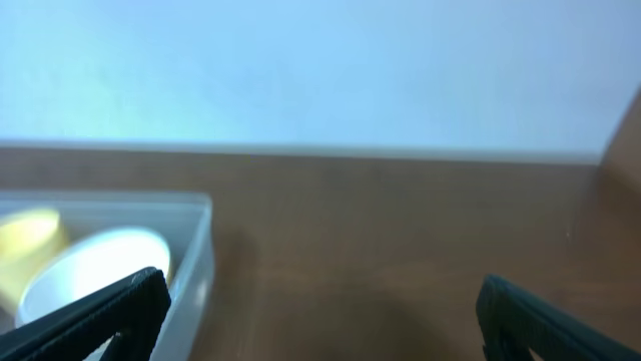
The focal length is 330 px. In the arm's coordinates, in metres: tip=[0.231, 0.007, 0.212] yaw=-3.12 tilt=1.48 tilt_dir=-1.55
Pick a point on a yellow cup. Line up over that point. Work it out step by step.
Yellow cup: pixel (32, 234)
Where the gripper would land: below the image
Error right in the image ≈ -0.304 m
Error up in the image ≈ 0.199 m
Image right, in the arm's axes = (cos(yaw), sin(yaw)) = (cos(-3.12), sin(-3.12)) = (-1.000, -0.022)
Image up, in the arm's axes = (-sin(yaw), cos(yaw)) = (0.022, -1.000)
Move = error right × image right + error up × image up = -0.304 × (-1.000, -0.022) + 0.199 × (0.022, -1.000) = (0.308, -0.192) m
New position = tip + move = (0.231, 0.007) + (0.308, -0.192) = (0.539, -0.185) m
Distance to move = √(0.308² + (-0.192)²) = 0.363 m
Lined up before moving (within 0.02 m)? 0.363 ≥ 0.02, so no
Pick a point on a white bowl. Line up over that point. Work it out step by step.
White bowl: pixel (123, 250)
Where the gripper would land: below the image
Error right in the image ≈ -0.208 m
Error up in the image ≈ 0.191 m
Image right, in the arm's axes = (cos(yaw), sin(yaw)) = (cos(-3.12), sin(-3.12)) = (-1.000, -0.022)
Image up, in the arm's axes = (-sin(yaw), cos(yaw)) = (0.022, -1.000)
Move = error right × image right + error up × image up = -0.208 × (-1.000, -0.022) + 0.191 × (0.022, -1.000) = (0.212, -0.186) m
New position = tip + move = (0.231, 0.007) + (0.212, -0.186) = (0.443, -0.179) m
Distance to move = √(0.212² + (-0.186)²) = 0.282 m
Lined up before moving (within 0.02 m)? 0.282 ≥ 0.02, so no
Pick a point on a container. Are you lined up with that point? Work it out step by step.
Container: pixel (172, 212)
Where the gripper would land: below the image
Error right in the image ≈ -0.157 m
Error up in the image ≈ 0.214 m
Image right, in the arm's axes = (cos(yaw), sin(yaw)) = (cos(-3.12), sin(-3.12)) = (-1.000, -0.022)
Image up, in the arm's axes = (-sin(yaw), cos(yaw)) = (0.022, -1.000)
Move = error right × image right + error up × image up = -0.157 × (-1.000, -0.022) + 0.214 × (0.022, -1.000) = (0.162, -0.211) m
New position = tip + move = (0.231, 0.007) + (0.162, -0.211) = (0.393, -0.204) m
Distance to move = √(0.162² + (-0.211)²) = 0.266 m
Lined up (within 0.02 m)? 0.266 ≥ 0.02, so no
